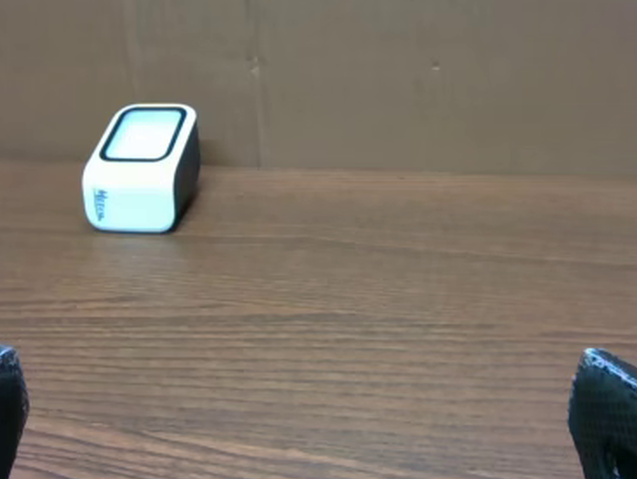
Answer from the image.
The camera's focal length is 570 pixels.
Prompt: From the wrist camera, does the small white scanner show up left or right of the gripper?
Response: left

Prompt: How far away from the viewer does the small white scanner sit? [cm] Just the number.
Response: 52.0

